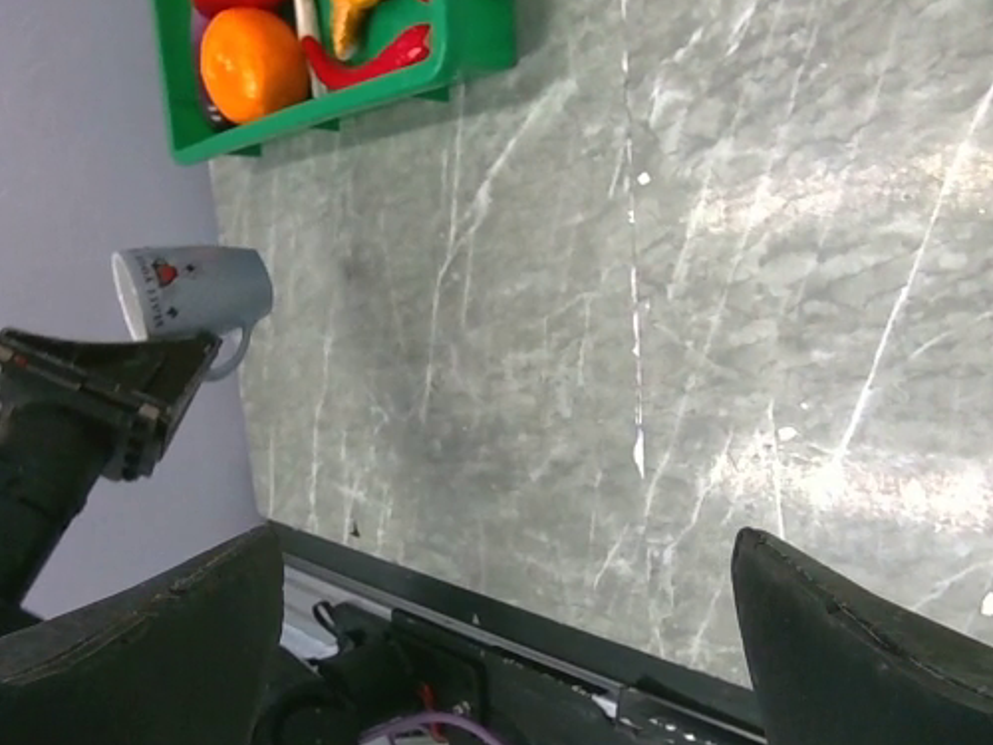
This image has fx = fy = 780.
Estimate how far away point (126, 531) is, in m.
0.748
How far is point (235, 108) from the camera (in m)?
0.562
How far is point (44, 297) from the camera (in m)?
0.681
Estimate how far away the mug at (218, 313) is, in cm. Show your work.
True span ≈ 9.6 cm
Opposite edges: (124, 313), (269, 313)
Span in pixels = 269 - 124 = 145 px
Distance = focal length × true span / span in pixels = 780 × 9.6 / 145 = 51.6 cm
